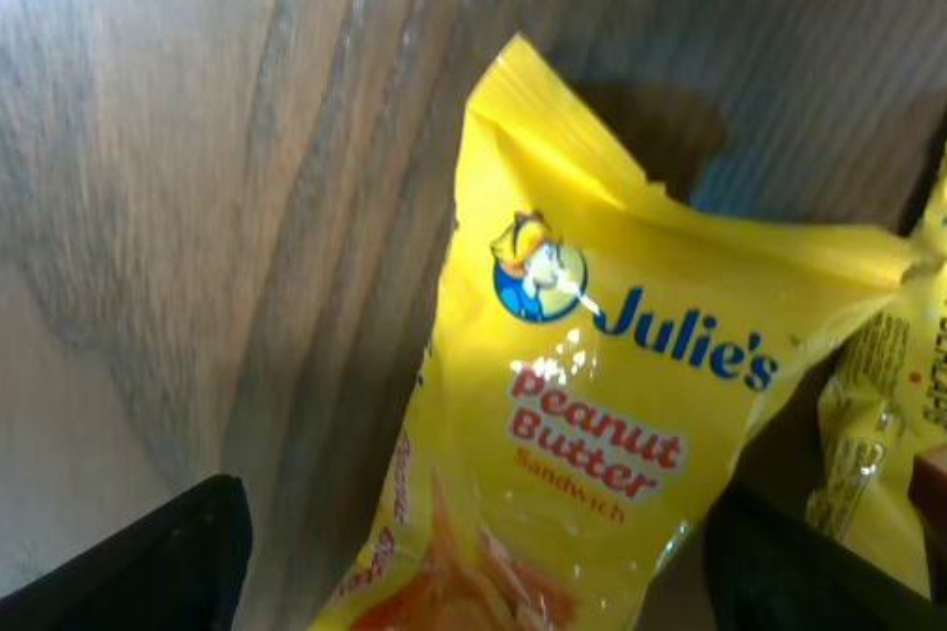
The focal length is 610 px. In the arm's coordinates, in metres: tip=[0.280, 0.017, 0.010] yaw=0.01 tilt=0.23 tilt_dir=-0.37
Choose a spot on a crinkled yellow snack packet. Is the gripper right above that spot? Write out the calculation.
Crinkled yellow snack packet: pixel (641, 316)
Where the gripper would land: (466, 510)
Error right in the image ≈ 0.020 m
Error up in the image ≈ 0.037 m
Image right, in the arm's axes = (cos(yaw), sin(yaw)) = (cos(0.01), sin(0.01)) = (1.000, 0.010)
Image up, in the arm's axes = (-sin(yaw), cos(yaw)) = (-0.010, 1.000)
Move = error right × image right + error up × image up = 0.020 × (1.000, 0.010) + 0.037 × (-0.010, 1.000) = (0.020, 0.037) m
New position = tip + move = (0.280, 0.017) + (0.020, 0.037) = (0.300, 0.054) m
Length of the move = √(0.020² + 0.037²) = 0.042 m
Lined up (within 0.02 m)? 0.042 ≥ 0.02, so no
